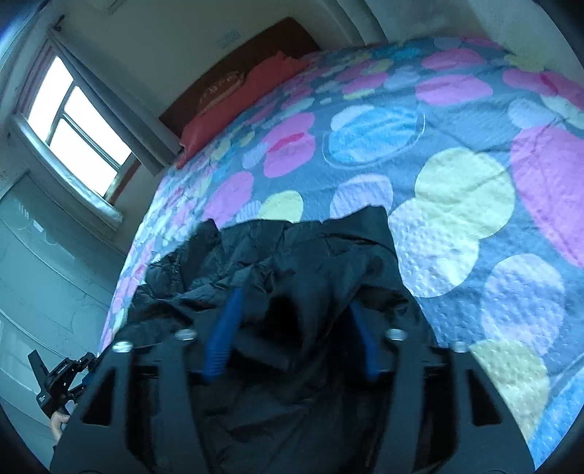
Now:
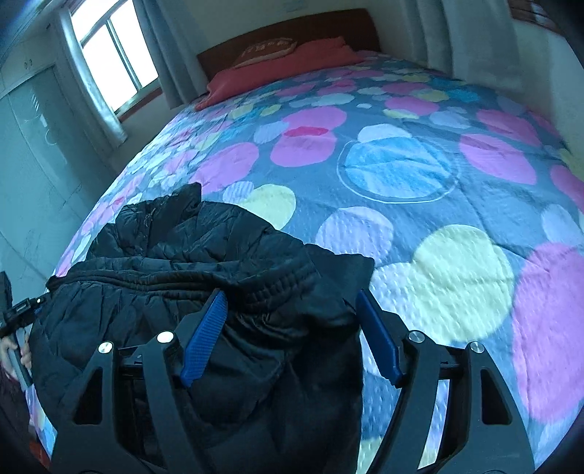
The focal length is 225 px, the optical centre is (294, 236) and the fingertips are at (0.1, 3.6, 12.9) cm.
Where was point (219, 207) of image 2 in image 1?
[237, 228]
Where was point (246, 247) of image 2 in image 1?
[274, 245]
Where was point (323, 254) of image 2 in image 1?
[341, 220]
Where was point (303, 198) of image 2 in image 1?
[307, 192]
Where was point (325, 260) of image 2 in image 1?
[344, 222]
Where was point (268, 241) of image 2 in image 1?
[291, 233]
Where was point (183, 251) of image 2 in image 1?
[219, 274]
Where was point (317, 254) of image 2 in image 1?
[336, 222]
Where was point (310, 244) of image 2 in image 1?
[327, 220]
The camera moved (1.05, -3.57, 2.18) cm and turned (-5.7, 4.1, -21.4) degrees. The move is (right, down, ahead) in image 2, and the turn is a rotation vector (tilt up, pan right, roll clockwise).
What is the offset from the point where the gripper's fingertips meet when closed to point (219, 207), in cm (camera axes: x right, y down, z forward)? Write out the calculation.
Match in image 1: (237, 228)
Lens distortion: small
With the camera's turn undone = (237, 228) rotated by (5.7, -4.1, 21.4) degrees = (230, 181)
Parallax in y = 181 - 207 = -26 px
Pixels from centre = 181 - 236 = -55 px
Depth = (focal length · move down - pixels from centre · move ahead) / parallax = (225 · (-3.57) - (-55) · 2.18) / (-26) = (-803.25 - (-119.9)) / (-26) = -683.35 / (-26) = 26.3 cm
Right of the camera ≈ -9.2 cm
Down from the camera ≈ -3.5 cm
Offset = (right, down, depth) - fingertips = (-9.2, -3.5, 26.3) - (0.1, 3.6, 12.9) = (-9.3, -7.1, 13.4) cm
Between the fingers? no
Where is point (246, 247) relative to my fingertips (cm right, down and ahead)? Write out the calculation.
Match in image 1: (274, 245)
Lens distortion: small
With the camera's turn undone = (274, 245) rotated by (5.7, -4.1, 21.4) degrees = (260, 212)
Parallax in y = 212 - 247 = -35 px
Pixels from centre = 212 - 236 = -24 px
Depth = (focal length · move down - pixels from centre · move ahead) / parallax = (225 · (-3.57) - (-24) · 2.18) / (-35) = (-803.25 - (-52.32)) / (-35) = -750.93 / (-35) = 21.5 cm
Right of the camera = (x - centre x) · depth / focal length = (246 - 294) · 21.5 / 225 = -4.6 cm
Down from the camera = (y - centre y) · depth / focal length = (247 - 236) · 21.5 / 225 = 1.1 cm
Offset = (right, down, depth) - fingertips = (-4.6, 1.1, 21.5) - (0.1, 3.6, 12.9) = (-4.7, -2.5, 8.6) cm
Between the fingers? no
